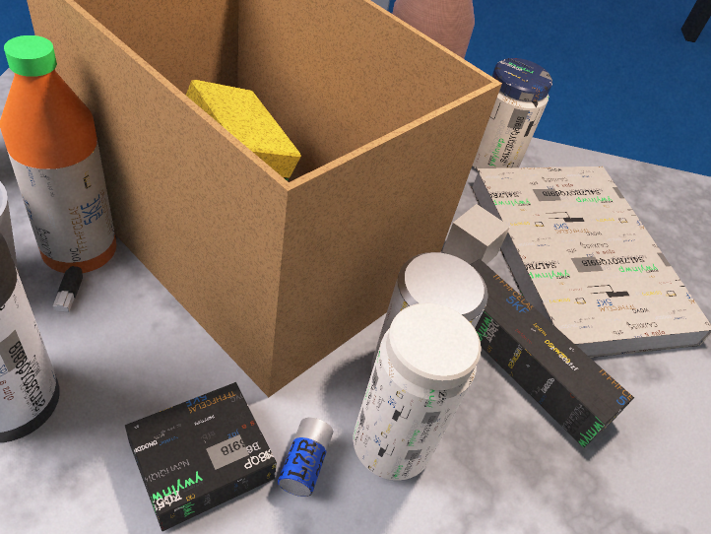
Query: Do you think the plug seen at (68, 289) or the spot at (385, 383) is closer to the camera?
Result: The spot at (385, 383)
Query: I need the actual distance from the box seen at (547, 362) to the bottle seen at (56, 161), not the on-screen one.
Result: ~41.0 centimetres
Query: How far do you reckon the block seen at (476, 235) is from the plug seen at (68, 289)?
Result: ~36.4 centimetres
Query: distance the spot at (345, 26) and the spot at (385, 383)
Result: ~30.8 centimetres
